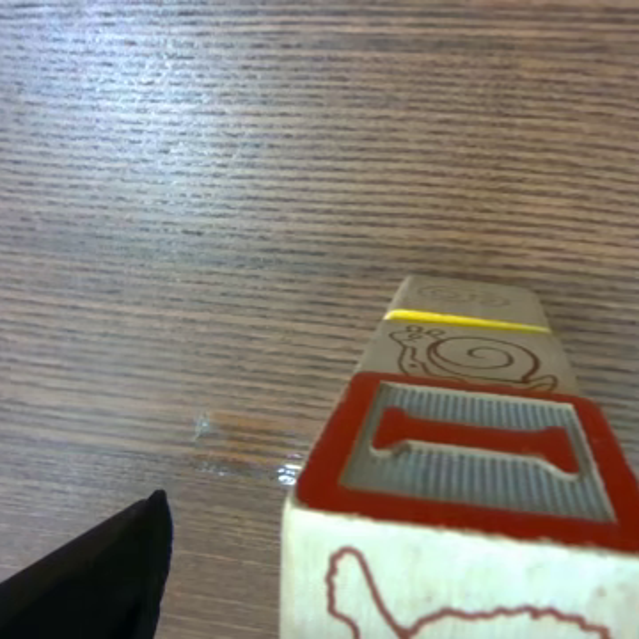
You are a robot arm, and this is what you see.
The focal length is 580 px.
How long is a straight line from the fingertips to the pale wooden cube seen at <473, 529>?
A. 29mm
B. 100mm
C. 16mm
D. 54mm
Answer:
D
